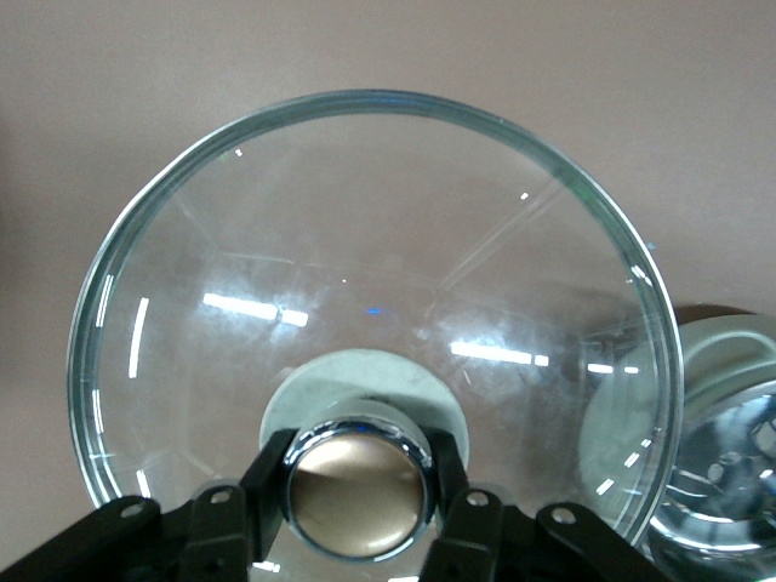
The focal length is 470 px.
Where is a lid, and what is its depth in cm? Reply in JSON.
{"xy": [203, 324], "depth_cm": 20.4}
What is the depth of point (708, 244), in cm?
40.8
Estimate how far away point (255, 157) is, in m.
0.20
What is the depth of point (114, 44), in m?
0.42
